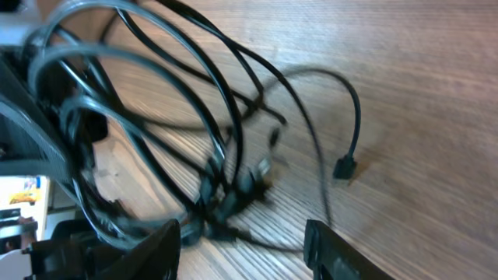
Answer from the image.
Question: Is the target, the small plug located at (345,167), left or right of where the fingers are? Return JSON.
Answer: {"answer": "right"}

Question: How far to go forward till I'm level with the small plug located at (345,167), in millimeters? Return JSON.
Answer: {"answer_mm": 112}

